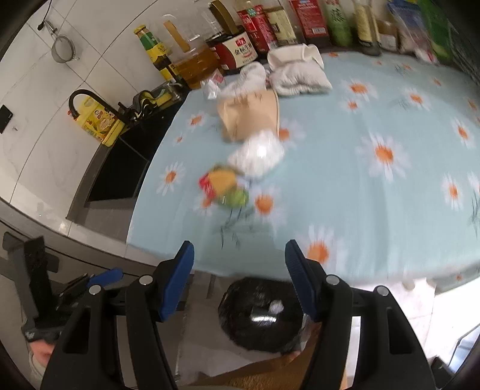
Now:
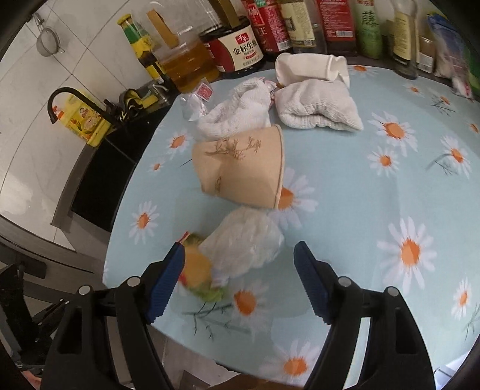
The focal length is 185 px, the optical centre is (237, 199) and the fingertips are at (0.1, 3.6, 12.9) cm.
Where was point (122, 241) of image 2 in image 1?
[149, 198]
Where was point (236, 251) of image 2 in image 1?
[253, 158]
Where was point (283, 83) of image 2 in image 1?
[274, 70]
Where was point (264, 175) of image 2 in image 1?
[267, 114]
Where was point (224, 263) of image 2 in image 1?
[246, 166]
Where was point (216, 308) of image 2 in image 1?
[241, 217]
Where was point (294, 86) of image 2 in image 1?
[281, 68]
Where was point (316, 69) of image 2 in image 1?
[294, 55]
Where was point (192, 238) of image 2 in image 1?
[217, 169]
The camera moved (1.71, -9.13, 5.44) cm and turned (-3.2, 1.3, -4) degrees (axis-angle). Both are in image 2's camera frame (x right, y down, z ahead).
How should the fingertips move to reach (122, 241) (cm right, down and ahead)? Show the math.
Same point in image 1: (149, 198)
Lens distortion: too large to triangulate
Depth ≈ 23.4 cm
Right of the camera ≈ -17.4 cm
Down from the camera ≈ 6.4 cm
Offset = (right, down, depth) - fingertips = (-17.4, 6.4, 23.4) - (0.1, 3.6, 12.9) = (-17.5, 2.8, 10.5) cm
Between the fingers? no
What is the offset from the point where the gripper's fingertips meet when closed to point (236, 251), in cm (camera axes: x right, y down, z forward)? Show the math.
Same point in image 1: (253, 158)
Lens distortion: small
Corrected for the turn = (253, 158) rotated by (3.2, -1.3, 4) degrees = (252, 148)
Disparity in y = 148 - 251 = -103 px
Pixels from centre = 148 - 199 = -51 px
Depth = (focal length × move down - pixels from centre × move ahead) / disparity = (185 × (-9.13) - (-51) × 5.44) / (-103) = (-1689.05 - (-277.44)) / (-103) = -1411.61 / (-103) = 13.7 cm
Right of the camera ≈ -0.1 cm
Down from the camera ≈ 4.0 cm
Offset = (right, down, depth) - fingertips = (-0.1, 4.0, 13.7) - (0.1, 3.6, 12.9) = (-0.2, 0.4, 0.8) cm
Between the fingers? maybe
